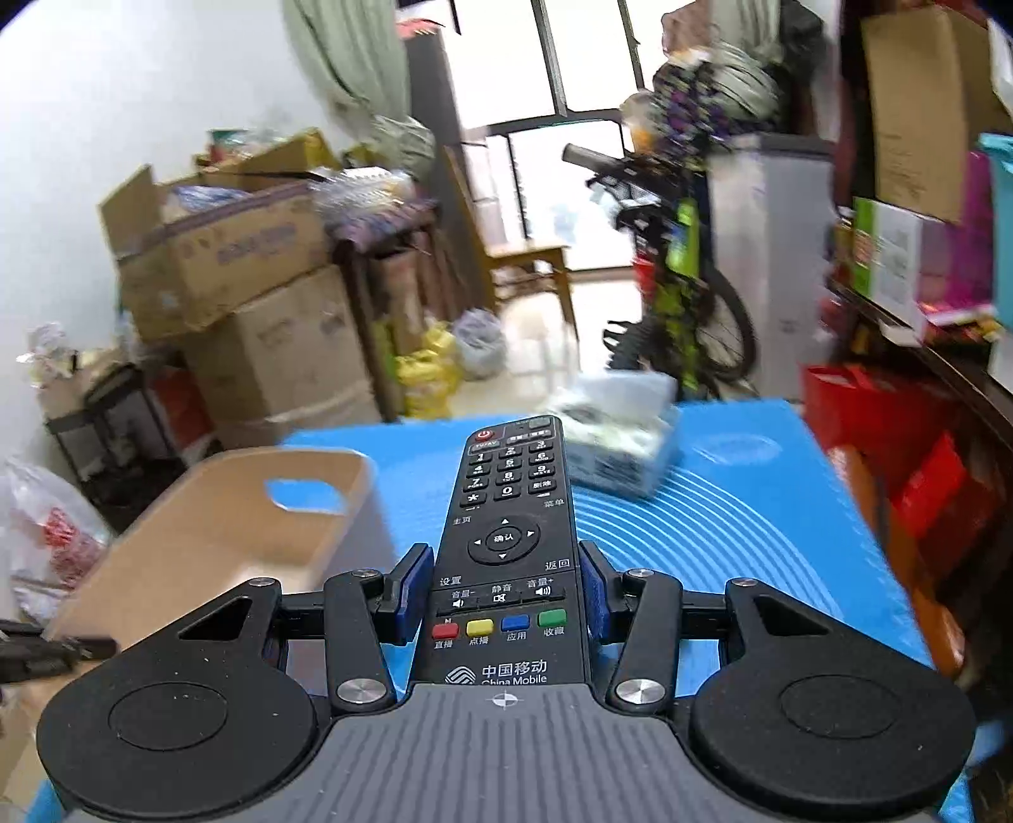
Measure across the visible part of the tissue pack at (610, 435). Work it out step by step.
Physical size ≈ 11.3 cm
Opposite edges: (610, 493), (612, 371)
Size in the image = √((612 - 610)² + (493 - 371)²) = 122 px
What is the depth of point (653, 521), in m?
0.390
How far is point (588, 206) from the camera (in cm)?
277.9
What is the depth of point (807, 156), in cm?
90.6
